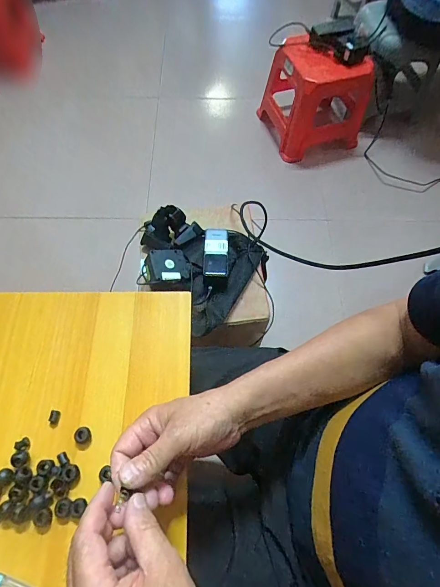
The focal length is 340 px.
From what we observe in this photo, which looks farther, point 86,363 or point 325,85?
point 325,85

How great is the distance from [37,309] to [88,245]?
0.760 meters

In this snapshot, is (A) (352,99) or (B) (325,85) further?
(A) (352,99)

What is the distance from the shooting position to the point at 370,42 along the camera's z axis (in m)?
1.255

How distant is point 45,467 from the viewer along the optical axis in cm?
37.3

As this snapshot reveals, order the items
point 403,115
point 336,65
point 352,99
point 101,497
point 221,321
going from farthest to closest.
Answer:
point 403,115, point 352,99, point 336,65, point 221,321, point 101,497

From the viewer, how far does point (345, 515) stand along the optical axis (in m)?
0.294

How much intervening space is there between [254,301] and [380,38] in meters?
1.141

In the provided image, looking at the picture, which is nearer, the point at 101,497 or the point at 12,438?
the point at 101,497

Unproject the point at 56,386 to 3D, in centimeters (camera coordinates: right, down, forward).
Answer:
(-19.8, 11.3, 41.5)

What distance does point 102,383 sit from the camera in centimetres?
42.2

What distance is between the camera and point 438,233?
1287 millimetres

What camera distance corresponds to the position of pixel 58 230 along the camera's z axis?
3.747 feet

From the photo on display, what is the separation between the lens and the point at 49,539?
35.2 cm

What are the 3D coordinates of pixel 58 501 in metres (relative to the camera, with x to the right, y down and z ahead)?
(-0.171, 0.220, 0.363)

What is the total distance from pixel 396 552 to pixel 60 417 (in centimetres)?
35.1

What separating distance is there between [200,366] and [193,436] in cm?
23.9

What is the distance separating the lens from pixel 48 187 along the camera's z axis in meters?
1.460

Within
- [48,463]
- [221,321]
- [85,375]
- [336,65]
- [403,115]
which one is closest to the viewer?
[48,463]

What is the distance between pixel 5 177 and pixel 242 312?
1273mm

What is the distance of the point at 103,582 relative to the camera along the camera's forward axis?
0.225 m

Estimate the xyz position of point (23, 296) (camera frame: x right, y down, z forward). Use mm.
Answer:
(-262, 5, 458)

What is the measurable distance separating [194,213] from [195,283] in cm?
19.6
